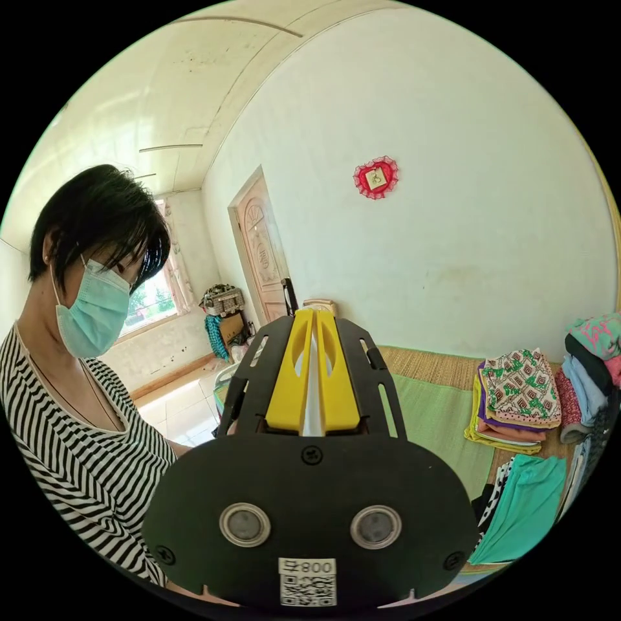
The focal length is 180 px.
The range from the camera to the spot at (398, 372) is 0.883m.
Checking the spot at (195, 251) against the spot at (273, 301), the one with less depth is the spot at (273, 301).
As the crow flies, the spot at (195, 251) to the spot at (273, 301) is 2.010m.
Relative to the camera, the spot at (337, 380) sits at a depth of 0.073m.
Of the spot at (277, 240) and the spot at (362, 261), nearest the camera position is the spot at (362, 261).
